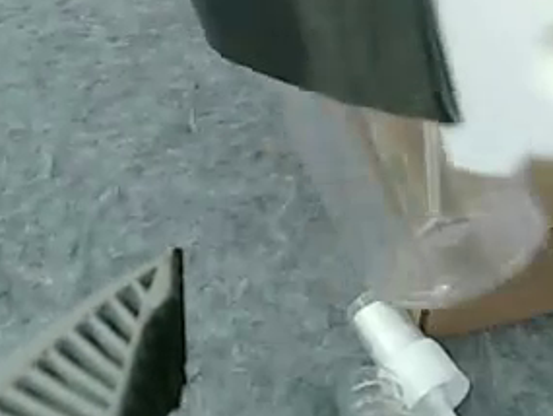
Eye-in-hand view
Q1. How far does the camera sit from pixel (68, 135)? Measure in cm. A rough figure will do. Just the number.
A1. 32

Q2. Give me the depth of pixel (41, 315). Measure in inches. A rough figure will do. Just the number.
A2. 11

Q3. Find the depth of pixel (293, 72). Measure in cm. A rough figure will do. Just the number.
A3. 12

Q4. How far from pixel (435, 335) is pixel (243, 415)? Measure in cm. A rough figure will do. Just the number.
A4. 6

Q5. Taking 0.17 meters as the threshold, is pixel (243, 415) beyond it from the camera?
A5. yes

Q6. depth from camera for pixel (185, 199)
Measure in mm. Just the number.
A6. 304

